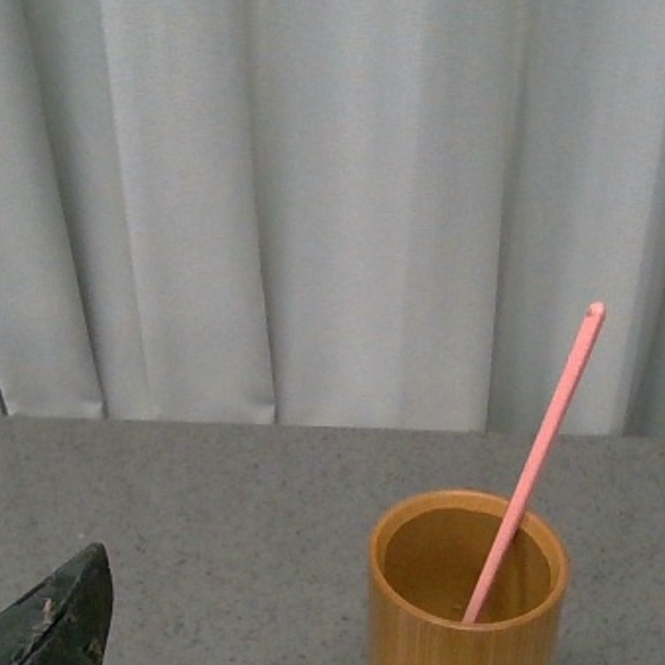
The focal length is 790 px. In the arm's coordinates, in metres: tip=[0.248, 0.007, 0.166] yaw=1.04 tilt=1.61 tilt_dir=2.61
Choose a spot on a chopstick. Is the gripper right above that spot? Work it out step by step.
Chopstick: at (531, 464)
Where the gripper would land: below the image
Gap right in the image ≈ 0.064 m
Gap up in the image ≈ 0.200 m
Image right, in the arm's axes = (cos(yaw), sin(yaw)) = (cos(1.04), sin(1.04)) = (0.506, 0.862)
Image up, in the arm's axes = (-sin(yaw), cos(yaw)) = (-0.862, 0.506)
Move = gap right × image right + gap up × image up = 0.064 × (0.506, 0.862) + 0.200 × (-0.862, 0.506) = (-0.140, 0.156) m
Goal = tip + move = (0.248, 0.007) + (-0.140, 0.156) = (0.108, 0.163) m
Length of the move = √((-0.140)² + 0.156²) = 0.210 m
Lined up (within 0.02 m)? 0.210 ≥ 0.02, so no
